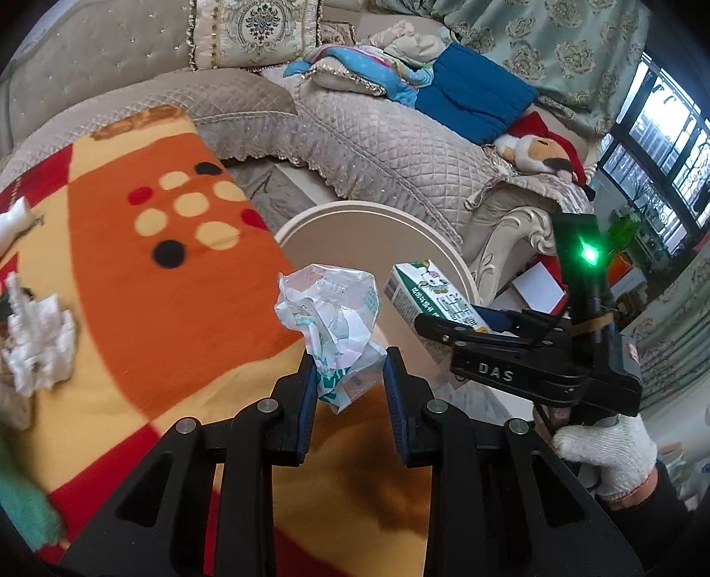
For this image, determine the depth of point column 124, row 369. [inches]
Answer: Roughly 4.7 inches.
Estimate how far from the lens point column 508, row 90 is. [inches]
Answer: Roughly 27.3 inches.
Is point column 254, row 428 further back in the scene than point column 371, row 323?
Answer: No.
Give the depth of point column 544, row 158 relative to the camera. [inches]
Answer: Roughly 26.3 inches.
